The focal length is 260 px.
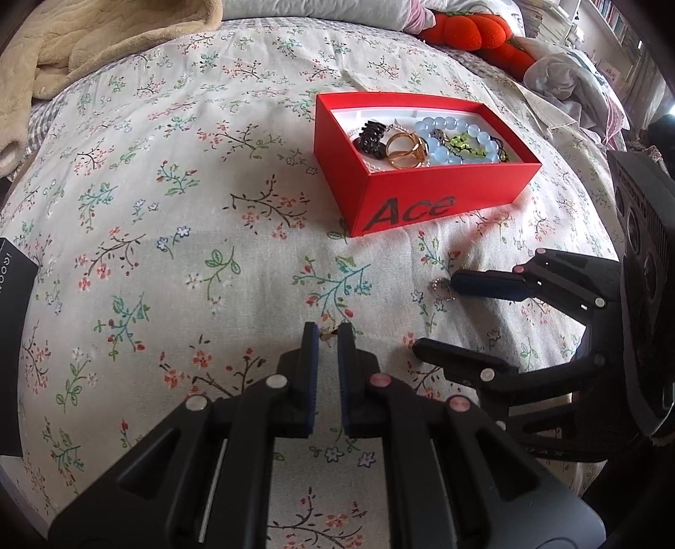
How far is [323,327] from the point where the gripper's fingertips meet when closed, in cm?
0.7

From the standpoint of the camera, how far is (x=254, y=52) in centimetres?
28.7

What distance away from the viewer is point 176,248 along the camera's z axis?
5.53 inches

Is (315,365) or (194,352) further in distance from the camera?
(194,352)

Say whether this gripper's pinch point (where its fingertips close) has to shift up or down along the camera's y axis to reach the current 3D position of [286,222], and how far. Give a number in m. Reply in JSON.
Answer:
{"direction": "up", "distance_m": 0.063}

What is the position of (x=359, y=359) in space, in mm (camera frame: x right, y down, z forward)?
(12, 35, 92)

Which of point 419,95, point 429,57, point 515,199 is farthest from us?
point 429,57

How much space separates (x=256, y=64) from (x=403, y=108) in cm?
26.3

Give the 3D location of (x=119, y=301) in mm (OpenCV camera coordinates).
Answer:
(-125, 22, 120)

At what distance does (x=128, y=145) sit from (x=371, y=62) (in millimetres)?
370

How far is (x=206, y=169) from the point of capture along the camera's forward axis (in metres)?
0.176

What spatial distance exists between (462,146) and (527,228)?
0.108 metres

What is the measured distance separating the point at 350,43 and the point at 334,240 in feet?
1.261

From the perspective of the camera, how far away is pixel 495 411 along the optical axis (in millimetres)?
81

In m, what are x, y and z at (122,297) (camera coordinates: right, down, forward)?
(-0.123, 0.019, 0.121)

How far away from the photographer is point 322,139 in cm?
17.3

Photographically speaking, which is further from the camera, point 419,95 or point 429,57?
point 429,57

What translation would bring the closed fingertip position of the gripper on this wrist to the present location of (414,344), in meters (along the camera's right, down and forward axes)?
(0.050, 0.010, 0.006)

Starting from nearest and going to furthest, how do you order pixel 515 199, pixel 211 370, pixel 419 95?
pixel 211 370
pixel 419 95
pixel 515 199

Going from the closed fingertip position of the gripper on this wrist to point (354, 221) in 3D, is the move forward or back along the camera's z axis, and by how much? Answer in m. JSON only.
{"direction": "forward", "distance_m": 0.025}

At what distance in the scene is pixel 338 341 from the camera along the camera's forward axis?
0.351 feet

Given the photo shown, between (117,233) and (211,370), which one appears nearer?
(211,370)

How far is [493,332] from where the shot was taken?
142 millimetres

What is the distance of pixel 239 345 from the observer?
0.127 m

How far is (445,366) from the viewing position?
0.116 metres

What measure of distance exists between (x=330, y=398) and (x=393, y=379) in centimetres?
5.3

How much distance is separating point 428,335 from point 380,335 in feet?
0.105
